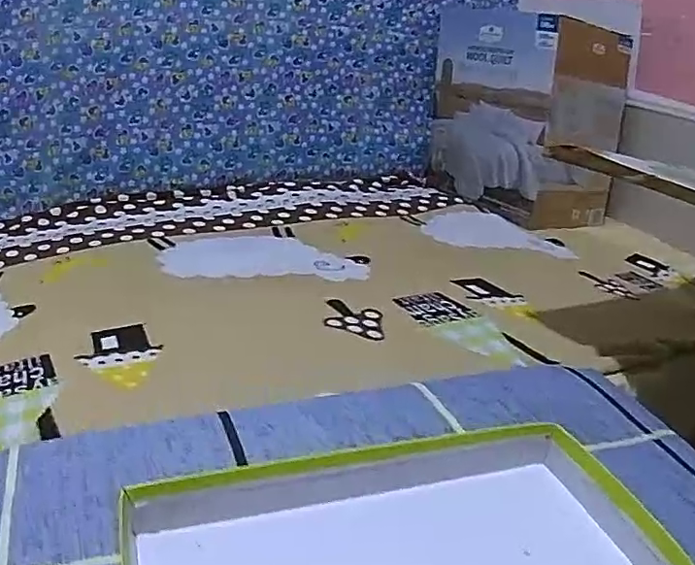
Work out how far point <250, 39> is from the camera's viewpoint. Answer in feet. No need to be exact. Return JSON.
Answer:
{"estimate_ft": 4}
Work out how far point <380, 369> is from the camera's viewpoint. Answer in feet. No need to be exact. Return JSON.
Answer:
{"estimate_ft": 2}
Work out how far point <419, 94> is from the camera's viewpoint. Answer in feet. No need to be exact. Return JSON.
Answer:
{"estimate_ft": 5}
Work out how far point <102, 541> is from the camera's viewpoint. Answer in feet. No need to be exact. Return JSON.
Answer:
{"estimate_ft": 1}
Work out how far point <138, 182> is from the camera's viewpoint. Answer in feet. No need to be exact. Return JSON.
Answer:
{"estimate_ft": 4}
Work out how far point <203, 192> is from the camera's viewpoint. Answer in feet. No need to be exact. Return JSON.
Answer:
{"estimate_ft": 4}
